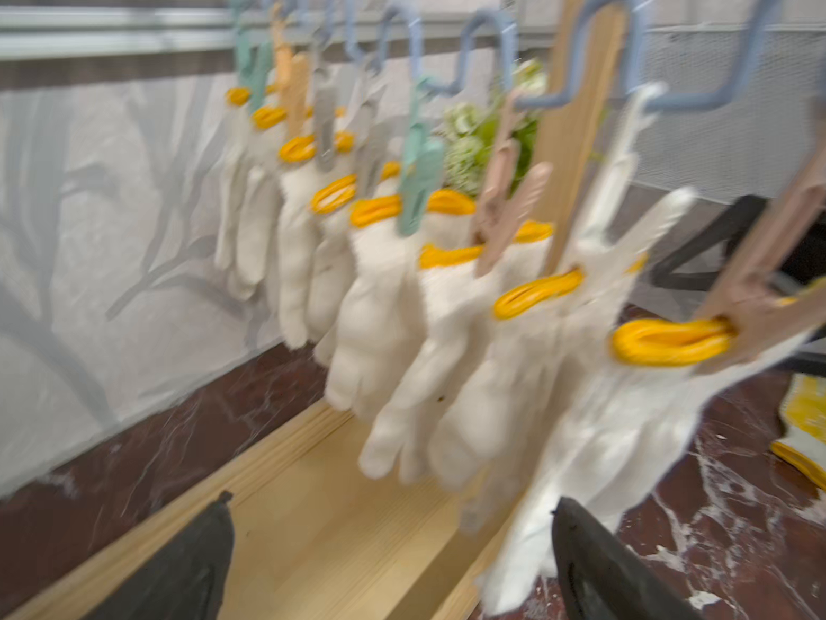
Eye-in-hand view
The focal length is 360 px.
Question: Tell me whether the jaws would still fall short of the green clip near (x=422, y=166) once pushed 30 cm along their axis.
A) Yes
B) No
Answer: B) No

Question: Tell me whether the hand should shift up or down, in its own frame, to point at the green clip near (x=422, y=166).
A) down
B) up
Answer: B) up

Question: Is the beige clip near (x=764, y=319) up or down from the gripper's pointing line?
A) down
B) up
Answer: B) up

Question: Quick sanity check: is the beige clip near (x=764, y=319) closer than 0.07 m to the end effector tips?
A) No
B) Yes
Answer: A) No

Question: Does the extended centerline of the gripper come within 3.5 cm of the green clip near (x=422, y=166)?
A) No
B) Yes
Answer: A) No

